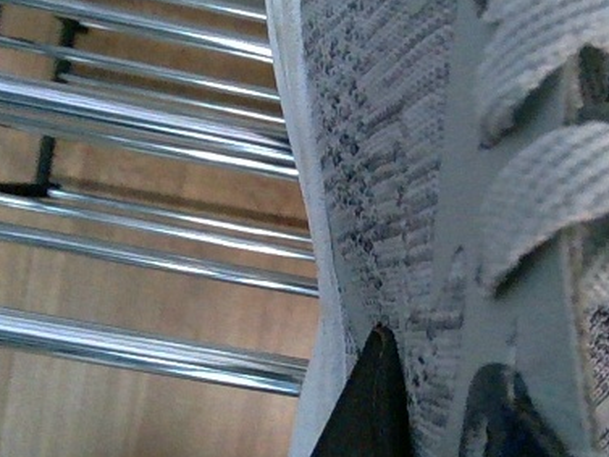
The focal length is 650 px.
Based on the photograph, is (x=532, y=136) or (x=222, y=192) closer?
(x=532, y=136)

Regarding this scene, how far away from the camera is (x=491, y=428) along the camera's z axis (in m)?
0.064

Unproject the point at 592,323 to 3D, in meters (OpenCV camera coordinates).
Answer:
(0.033, 0.011, 0.071)

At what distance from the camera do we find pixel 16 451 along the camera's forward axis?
0.694 meters

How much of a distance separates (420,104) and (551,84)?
21 millimetres

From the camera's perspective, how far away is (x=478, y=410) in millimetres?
66

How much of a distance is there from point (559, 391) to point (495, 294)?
0.038 ft

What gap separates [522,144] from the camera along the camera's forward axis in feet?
0.208

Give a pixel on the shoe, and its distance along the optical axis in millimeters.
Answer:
(383,58), 88 millimeters

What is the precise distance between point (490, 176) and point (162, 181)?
613mm

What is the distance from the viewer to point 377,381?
8.0cm

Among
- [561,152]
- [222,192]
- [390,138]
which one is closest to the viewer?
[561,152]

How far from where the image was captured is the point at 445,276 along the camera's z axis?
0.244 feet

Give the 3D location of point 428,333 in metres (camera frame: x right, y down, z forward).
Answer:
(0.015, 0.013, 0.078)

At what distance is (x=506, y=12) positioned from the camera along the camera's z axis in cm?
6.4

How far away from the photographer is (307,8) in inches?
4.36

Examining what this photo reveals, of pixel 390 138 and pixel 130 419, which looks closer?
pixel 390 138

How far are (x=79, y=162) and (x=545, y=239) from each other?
0.648 m
